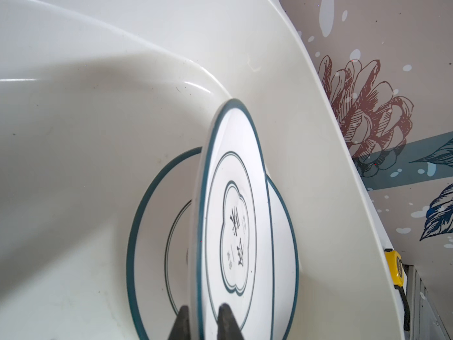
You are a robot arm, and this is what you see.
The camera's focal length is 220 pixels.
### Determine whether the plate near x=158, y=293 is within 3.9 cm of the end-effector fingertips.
no

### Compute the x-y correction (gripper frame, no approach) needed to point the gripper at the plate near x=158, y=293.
left 3.1 cm, down 4.4 cm

